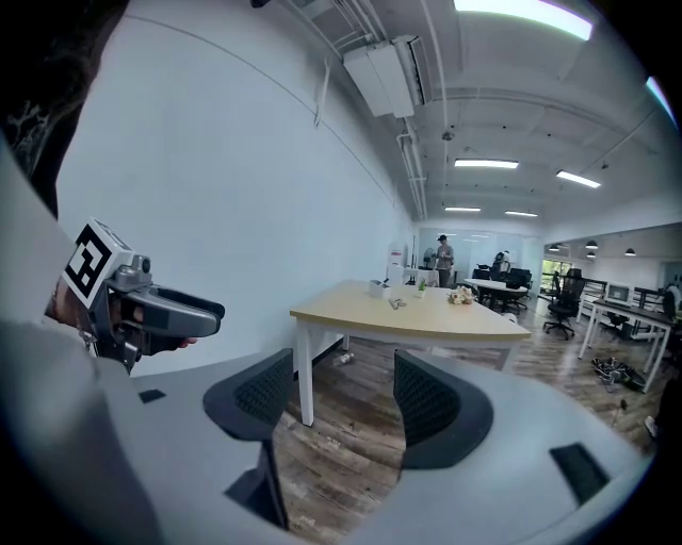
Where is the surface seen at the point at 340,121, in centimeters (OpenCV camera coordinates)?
(0.6, -157.4, 133.6)

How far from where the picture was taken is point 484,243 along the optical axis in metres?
4.207

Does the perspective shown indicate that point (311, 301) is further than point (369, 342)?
No

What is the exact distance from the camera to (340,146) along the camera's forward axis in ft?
4.543

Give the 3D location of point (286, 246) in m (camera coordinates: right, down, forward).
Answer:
(-0.340, -0.157, 0.986)

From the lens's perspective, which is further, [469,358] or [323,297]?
[469,358]

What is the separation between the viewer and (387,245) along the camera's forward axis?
3079mm

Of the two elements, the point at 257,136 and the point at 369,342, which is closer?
the point at 257,136

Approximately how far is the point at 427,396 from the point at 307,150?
1.392 m

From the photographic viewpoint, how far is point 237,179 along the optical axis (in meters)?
0.652

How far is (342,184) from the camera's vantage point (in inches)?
58.98

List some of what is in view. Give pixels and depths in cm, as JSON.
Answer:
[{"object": "table", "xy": [426, 318], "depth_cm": 62.3}]

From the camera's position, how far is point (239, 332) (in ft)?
2.438

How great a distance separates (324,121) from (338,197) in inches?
28.36

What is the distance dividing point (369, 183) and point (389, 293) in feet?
5.778

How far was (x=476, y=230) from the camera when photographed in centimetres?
438.0

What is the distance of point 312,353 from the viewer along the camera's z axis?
1.323 m

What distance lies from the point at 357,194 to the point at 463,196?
5154mm
